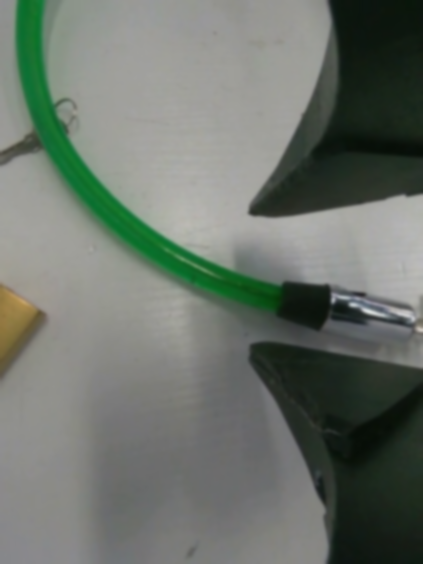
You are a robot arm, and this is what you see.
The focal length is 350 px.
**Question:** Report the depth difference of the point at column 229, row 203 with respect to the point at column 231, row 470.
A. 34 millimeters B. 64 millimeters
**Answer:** A

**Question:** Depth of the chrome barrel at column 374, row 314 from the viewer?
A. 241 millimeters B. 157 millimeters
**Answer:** B

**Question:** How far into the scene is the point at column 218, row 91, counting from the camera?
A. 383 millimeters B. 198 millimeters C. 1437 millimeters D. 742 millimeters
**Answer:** B

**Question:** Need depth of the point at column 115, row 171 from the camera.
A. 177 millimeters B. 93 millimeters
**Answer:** A

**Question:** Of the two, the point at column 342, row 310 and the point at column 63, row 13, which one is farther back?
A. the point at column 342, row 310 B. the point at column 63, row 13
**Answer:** B

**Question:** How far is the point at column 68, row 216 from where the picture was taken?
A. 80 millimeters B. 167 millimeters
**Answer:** B

